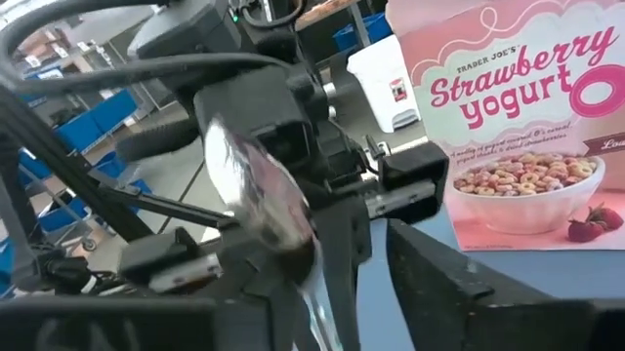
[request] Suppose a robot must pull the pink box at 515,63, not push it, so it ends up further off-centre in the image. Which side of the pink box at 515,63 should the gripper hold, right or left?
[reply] Right
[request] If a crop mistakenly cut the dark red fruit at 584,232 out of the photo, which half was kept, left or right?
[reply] Left
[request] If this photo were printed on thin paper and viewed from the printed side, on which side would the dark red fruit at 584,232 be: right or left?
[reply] Right
